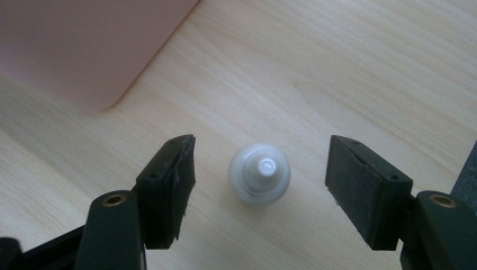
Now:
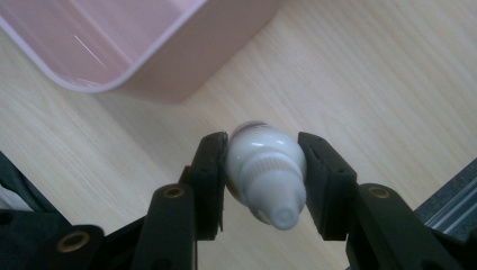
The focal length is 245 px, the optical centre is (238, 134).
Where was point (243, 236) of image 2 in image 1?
out of view
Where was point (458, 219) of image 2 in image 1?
out of view
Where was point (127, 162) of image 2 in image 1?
[56, 207]
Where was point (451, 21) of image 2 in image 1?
out of view
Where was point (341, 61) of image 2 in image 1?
[298, 20]
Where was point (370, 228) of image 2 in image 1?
on the gripper
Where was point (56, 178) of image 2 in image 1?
out of view
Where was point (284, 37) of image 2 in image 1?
[226, 12]
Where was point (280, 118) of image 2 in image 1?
[247, 99]
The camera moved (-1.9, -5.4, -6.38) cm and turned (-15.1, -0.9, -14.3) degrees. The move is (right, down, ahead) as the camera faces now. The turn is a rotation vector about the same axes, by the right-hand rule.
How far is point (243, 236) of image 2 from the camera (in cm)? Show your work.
Same point in image 1: out of view, so can't triangulate
Depth ≈ 24.0 cm
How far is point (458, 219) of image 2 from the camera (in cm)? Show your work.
Same point in image 1: out of view, so can't triangulate
Depth ≈ 23.5 cm
